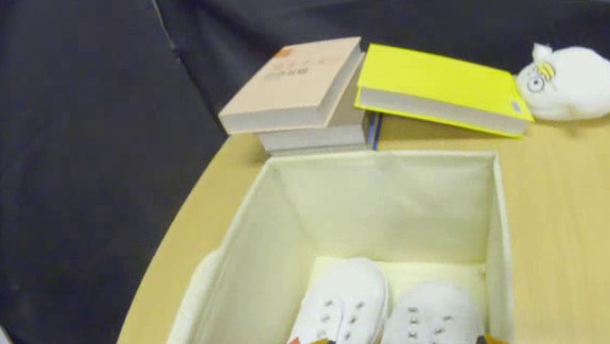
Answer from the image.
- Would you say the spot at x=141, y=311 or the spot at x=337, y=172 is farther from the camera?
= spot at x=141, y=311
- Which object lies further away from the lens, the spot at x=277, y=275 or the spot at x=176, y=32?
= spot at x=176, y=32
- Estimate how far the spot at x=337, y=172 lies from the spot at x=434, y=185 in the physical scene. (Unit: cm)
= 7.7
